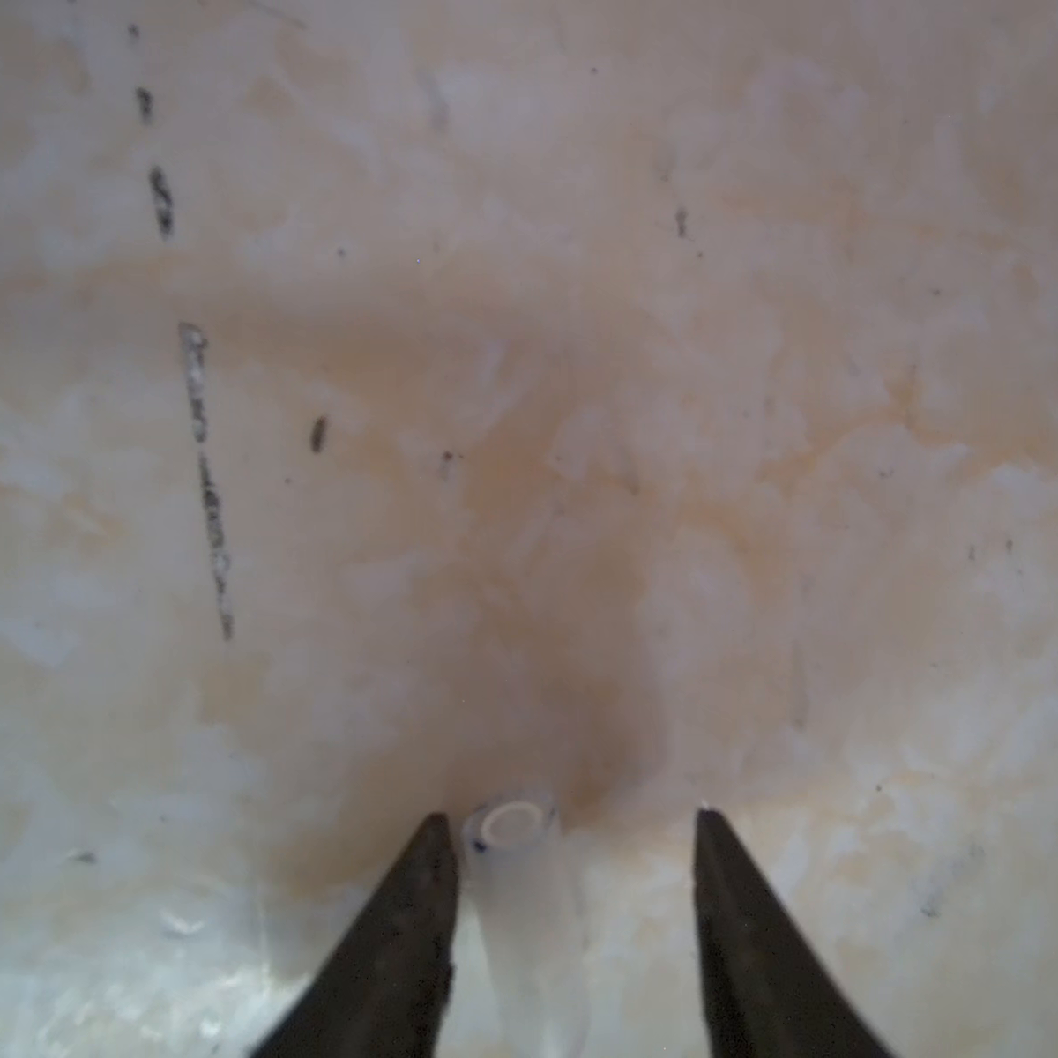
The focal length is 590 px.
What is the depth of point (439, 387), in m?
0.094
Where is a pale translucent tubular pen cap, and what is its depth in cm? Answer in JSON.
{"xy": [520, 871], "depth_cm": 10.0}
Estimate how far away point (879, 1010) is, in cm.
12.9
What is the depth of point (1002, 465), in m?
0.129
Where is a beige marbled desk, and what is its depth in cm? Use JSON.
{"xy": [912, 459], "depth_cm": 12.2}
